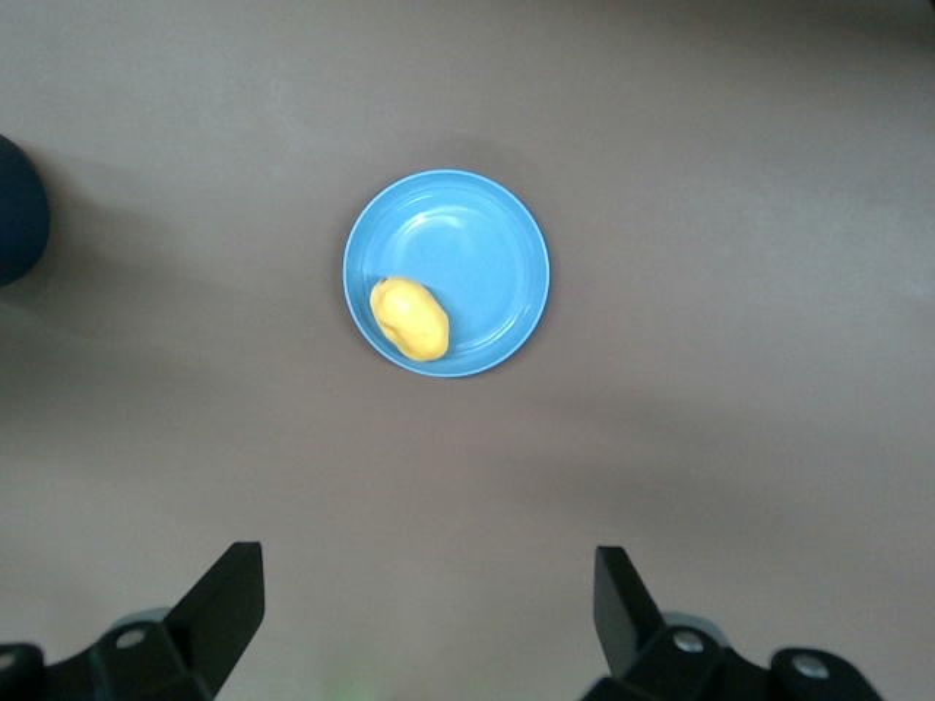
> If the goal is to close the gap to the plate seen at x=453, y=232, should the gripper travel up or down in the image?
up
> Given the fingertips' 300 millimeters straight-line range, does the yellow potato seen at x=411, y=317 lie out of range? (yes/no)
yes
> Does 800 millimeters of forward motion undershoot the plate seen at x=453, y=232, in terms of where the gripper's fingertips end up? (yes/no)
no
